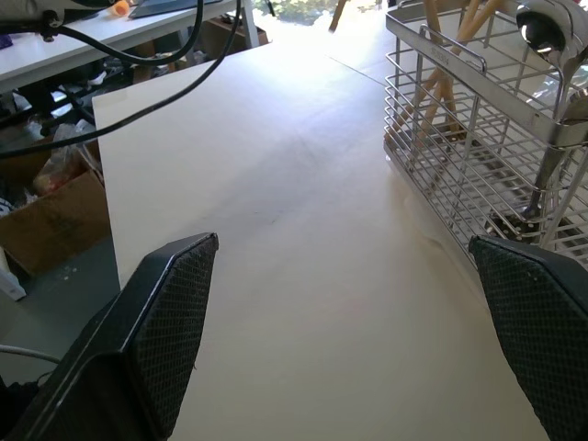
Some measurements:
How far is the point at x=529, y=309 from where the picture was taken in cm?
7.4 cm.

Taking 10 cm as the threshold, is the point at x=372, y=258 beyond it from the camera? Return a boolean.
True

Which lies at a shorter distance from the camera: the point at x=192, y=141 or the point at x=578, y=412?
That's the point at x=578, y=412.

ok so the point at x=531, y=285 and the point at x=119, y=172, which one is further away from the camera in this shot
The point at x=119, y=172 is deeper.

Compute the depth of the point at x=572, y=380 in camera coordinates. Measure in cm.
Roughly 6.3 cm from the viewpoint.

